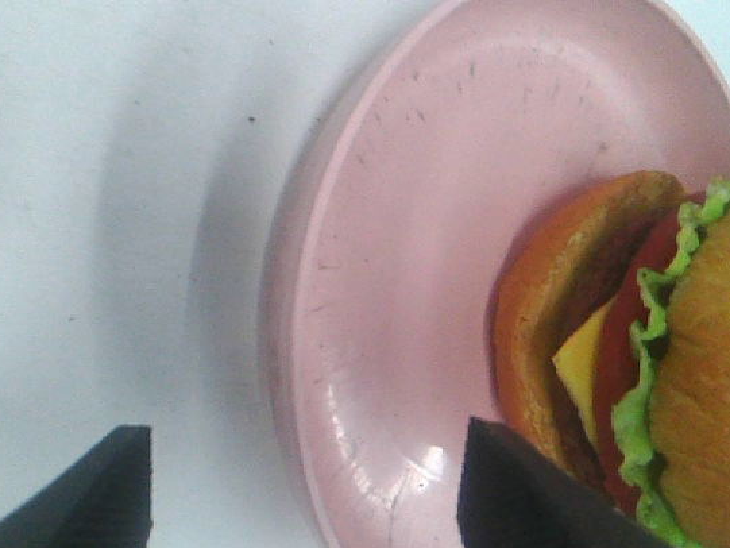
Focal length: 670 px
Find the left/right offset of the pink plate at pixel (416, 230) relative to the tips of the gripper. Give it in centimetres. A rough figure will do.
For the pink plate at pixel (416, 230): 3 centimetres right.
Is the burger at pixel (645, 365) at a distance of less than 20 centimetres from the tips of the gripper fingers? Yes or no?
yes
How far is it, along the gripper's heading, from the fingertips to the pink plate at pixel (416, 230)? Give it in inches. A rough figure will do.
About 4 inches, forward only.
